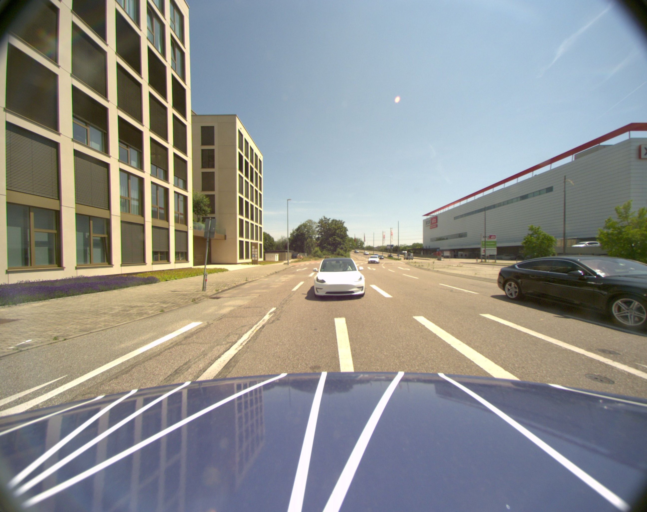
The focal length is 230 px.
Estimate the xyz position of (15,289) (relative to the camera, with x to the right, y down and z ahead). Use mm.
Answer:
(-12928, 1309, 9504)

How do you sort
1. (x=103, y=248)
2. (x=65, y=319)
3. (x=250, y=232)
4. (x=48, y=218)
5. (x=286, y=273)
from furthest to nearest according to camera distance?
(x=250, y=232) > (x=286, y=273) > (x=103, y=248) > (x=48, y=218) > (x=65, y=319)

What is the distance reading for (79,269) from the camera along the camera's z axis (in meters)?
12.7

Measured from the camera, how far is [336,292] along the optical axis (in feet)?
25.8

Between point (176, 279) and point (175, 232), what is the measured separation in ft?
25.8

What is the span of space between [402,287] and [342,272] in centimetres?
327

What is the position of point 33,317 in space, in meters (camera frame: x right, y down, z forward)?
(-8.41, 1.70, 6.56)

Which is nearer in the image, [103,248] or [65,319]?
[65,319]

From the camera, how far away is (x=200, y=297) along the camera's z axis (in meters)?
9.89

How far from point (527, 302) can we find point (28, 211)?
2136 cm

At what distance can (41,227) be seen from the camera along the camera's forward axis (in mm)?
11524

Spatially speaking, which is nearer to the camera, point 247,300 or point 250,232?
point 247,300

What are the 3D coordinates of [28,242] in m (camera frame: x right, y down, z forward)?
(-15.37, -0.82, 11.78)

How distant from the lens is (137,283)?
1179 centimetres

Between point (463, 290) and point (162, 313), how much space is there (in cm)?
1184

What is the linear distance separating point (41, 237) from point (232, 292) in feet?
33.0

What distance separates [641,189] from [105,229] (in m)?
92.7

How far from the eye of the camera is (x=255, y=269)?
2625 centimetres

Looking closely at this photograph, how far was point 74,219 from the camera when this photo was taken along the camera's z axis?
1248 cm

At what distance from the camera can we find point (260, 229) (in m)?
47.5

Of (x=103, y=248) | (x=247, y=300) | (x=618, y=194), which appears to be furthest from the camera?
(x=618, y=194)

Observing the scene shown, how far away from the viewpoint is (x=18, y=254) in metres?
10.6

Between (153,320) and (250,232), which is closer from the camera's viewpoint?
(153,320)
